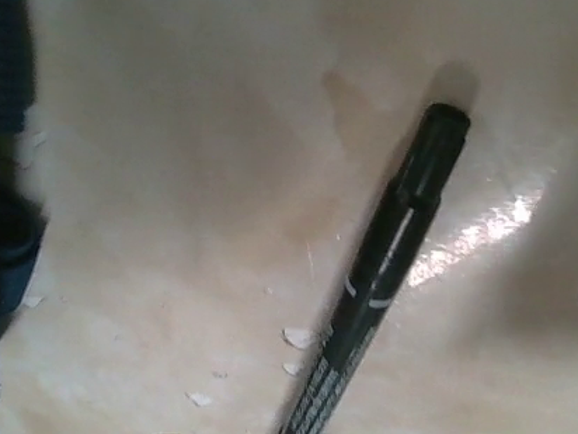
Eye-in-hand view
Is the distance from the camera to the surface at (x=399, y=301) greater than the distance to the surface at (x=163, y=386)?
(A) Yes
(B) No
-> B
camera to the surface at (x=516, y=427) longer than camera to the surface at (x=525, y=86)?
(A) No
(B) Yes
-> B
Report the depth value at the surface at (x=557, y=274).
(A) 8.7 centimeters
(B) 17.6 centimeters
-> A
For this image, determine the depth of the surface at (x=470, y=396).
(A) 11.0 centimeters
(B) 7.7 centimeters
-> A
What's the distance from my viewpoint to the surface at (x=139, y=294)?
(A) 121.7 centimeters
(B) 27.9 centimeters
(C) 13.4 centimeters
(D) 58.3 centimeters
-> C
